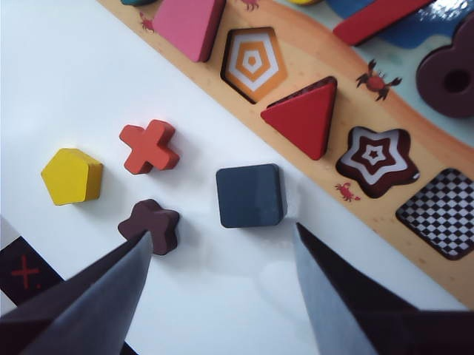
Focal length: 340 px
[request] I'm curious how wide the cube is.
[A] 16 mm [B] 35 mm
[reply] [B] 35 mm
[request] From the camera's point of view, is the cube or the table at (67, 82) farther away?
[A] the table [B] the cube
[reply] [A] the table
[request] From the camera, how far is the board?
[A] 170 mm [B] 617 mm [C] 89 mm [D] 324 mm
[reply] [A] 170 mm
[request] Distance from the board at (356, 214) to the cube at (251, 195)?
[A] 38 mm [B] 54 mm
[reply] [B] 54 mm
